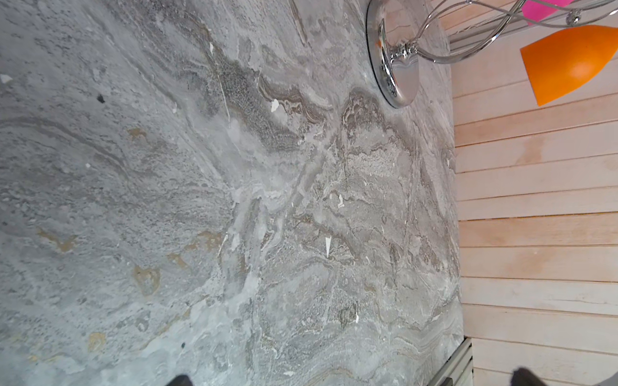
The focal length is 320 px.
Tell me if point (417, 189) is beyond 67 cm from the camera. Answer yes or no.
no
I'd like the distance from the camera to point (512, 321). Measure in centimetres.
70.9 cm
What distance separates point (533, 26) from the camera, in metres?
0.731 m
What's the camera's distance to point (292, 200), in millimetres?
282 mm
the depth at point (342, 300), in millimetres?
328 mm
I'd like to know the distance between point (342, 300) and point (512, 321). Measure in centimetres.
62.7 cm
